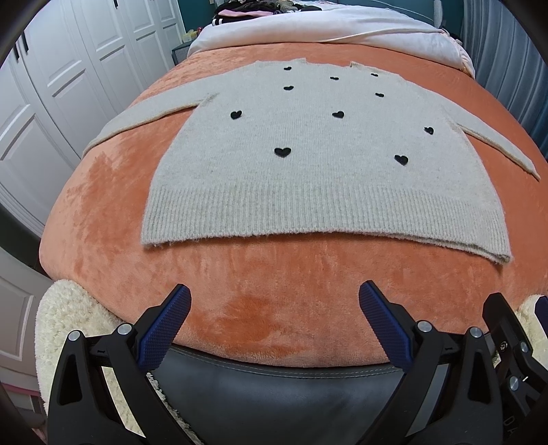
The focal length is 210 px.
### what's the gap in depth from the orange bedspread at (240,274) to the light grey knit sweater at (308,178)
Give it in millimeters.
approximately 43mm

### Guess how far the dark padded footboard at (274,383) is from the lens. Give it in millimeters.
approximately 142mm

### Which is farther out, pixel (416,147) or pixel (381,202)?
pixel (416,147)

### is pixel (296,44) further away than 400mm from cam
Return a boolean.
true

### Would pixel (389,189) be more than 330mm from the camera in this shot? Return a boolean.
false

### Which is nearer to us in this shot, pixel (211,62) or pixel (219,367)?
pixel (219,367)

